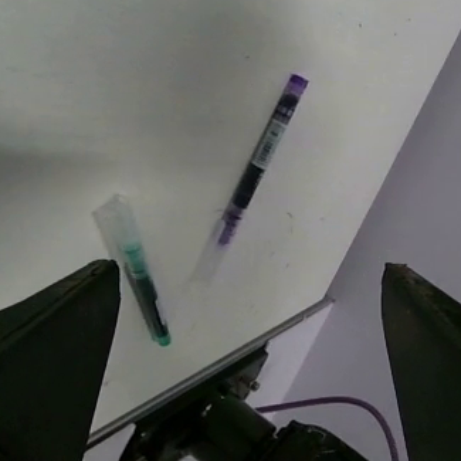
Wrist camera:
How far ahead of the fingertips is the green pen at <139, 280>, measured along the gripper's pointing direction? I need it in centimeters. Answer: 7.4 cm more.
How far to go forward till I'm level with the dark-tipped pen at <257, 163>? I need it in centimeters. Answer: 15.2 cm ahead.
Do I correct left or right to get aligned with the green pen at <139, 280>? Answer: Going by the photo, left.
